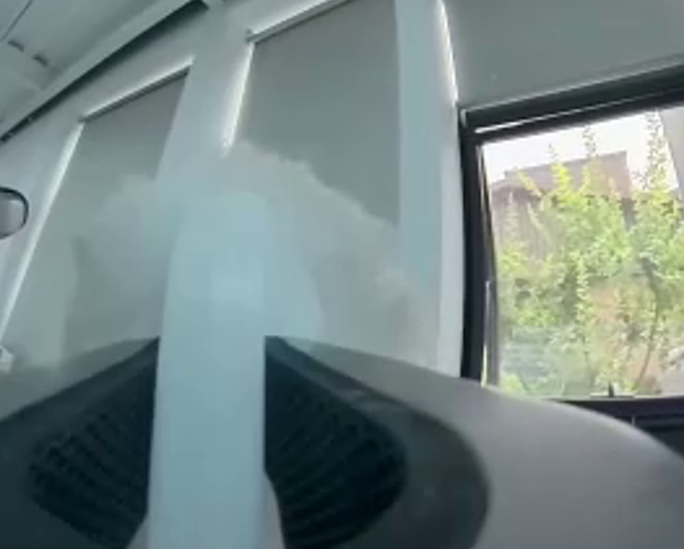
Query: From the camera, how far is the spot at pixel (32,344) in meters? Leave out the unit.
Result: 1.81
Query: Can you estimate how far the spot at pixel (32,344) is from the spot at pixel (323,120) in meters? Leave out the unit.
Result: 1.96
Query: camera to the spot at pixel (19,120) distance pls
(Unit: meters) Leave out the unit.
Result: 2.69
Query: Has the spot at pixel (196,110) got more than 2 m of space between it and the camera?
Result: No
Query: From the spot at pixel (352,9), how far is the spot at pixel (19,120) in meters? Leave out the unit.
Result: 3.39
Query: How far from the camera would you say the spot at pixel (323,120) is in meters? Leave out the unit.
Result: 1.24
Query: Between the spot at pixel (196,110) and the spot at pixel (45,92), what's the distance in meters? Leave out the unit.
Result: 1.97
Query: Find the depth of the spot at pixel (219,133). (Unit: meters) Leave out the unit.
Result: 1.41
